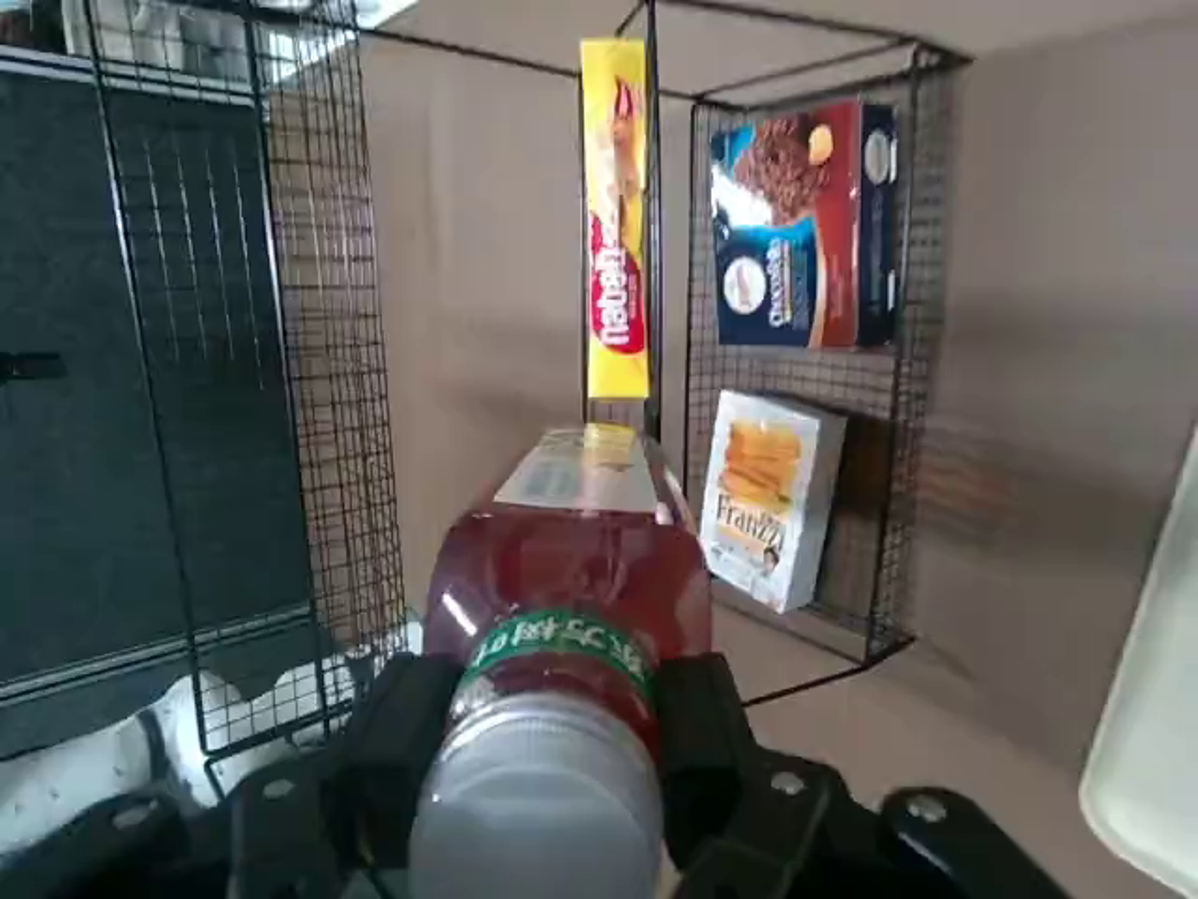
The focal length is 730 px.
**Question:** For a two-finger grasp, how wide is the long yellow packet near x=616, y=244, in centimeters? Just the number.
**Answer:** 3.3

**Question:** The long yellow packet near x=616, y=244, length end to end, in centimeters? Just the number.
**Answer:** 19.4

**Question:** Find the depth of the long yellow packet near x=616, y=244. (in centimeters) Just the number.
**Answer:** 40.4

